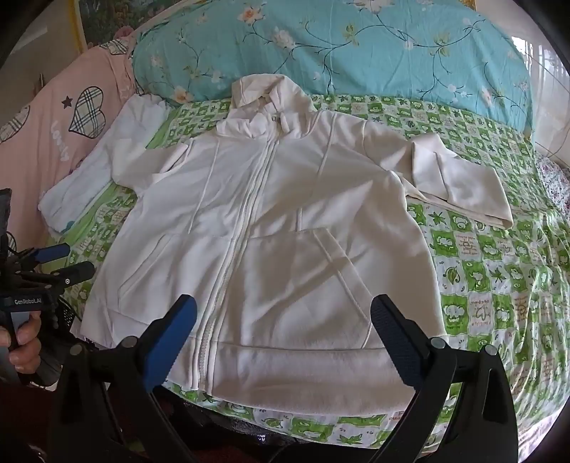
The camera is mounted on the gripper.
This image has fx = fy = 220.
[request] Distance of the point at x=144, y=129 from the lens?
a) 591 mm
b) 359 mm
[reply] a) 591 mm
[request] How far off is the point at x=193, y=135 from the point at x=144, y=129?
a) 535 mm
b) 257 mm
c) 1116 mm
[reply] b) 257 mm
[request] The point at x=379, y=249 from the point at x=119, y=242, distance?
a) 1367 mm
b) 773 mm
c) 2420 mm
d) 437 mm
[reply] d) 437 mm
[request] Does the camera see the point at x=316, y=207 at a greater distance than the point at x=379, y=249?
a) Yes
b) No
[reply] a) Yes
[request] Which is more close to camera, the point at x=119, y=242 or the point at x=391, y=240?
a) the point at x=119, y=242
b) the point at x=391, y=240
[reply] b) the point at x=391, y=240
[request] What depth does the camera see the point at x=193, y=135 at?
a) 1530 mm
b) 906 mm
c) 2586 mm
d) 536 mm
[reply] d) 536 mm
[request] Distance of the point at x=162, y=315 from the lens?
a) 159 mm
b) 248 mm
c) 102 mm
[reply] b) 248 mm
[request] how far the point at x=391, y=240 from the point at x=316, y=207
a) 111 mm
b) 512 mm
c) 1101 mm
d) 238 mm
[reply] a) 111 mm
